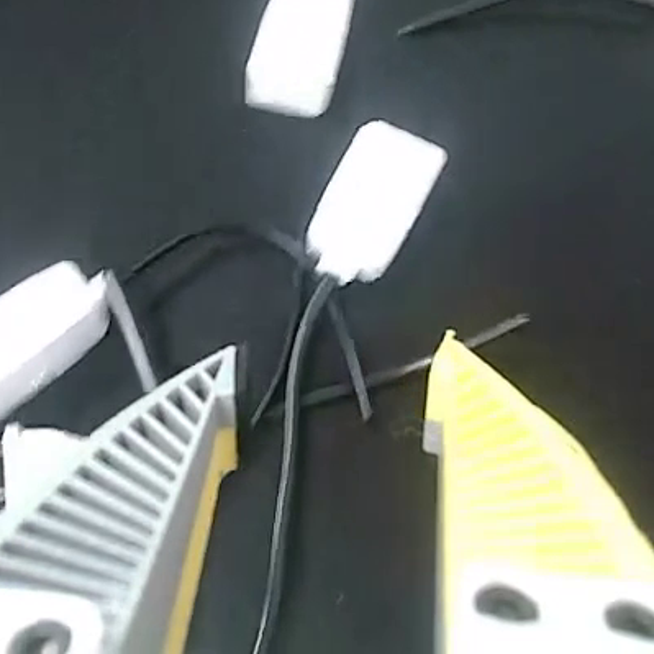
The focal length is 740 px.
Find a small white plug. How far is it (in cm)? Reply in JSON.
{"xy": [302, 35], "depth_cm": 27.1}
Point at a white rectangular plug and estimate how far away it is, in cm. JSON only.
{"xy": [7, 351], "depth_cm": 21.4}
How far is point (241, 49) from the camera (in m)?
0.295
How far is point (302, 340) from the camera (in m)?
0.243
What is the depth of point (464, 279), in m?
0.261
